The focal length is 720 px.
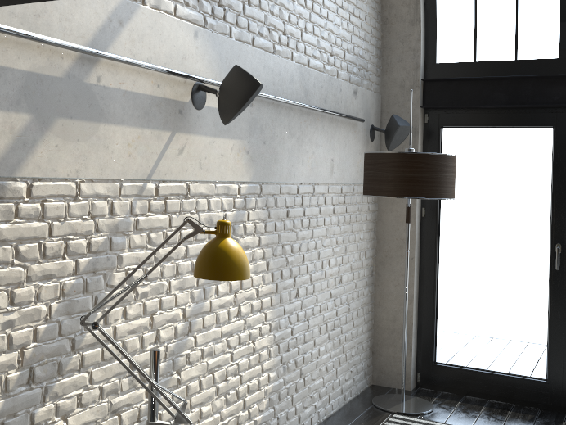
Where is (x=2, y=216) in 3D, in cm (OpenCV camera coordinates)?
(-99, 2, 249)

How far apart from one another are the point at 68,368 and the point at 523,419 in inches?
158

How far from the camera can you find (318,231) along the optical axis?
16.9 ft

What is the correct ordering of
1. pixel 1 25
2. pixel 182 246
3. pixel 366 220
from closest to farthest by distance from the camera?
1. pixel 1 25
2. pixel 182 246
3. pixel 366 220

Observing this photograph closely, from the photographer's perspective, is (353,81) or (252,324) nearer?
(252,324)

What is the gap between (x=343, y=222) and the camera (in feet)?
18.5

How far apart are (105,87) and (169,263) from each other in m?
0.95

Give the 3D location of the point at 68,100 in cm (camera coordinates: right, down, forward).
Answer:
(-84, -43, 275)

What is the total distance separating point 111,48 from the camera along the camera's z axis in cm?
297

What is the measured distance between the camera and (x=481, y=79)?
6040 millimetres

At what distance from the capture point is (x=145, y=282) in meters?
3.31

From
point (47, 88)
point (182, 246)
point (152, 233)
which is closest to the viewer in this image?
point (47, 88)

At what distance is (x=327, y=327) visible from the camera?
5.42 meters

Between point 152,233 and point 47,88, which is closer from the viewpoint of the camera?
point 47,88

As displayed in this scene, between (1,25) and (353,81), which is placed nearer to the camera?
(1,25)

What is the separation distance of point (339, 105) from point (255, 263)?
65.3 inches

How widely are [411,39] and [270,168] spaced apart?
8.04ft

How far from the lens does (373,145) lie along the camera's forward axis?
244 inches

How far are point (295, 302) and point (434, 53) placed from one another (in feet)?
8.80

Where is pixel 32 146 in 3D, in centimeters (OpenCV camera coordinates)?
(-92, -24, 259)

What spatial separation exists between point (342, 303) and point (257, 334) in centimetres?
144

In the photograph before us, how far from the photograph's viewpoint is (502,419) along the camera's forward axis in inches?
225

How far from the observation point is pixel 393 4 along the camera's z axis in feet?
20.3
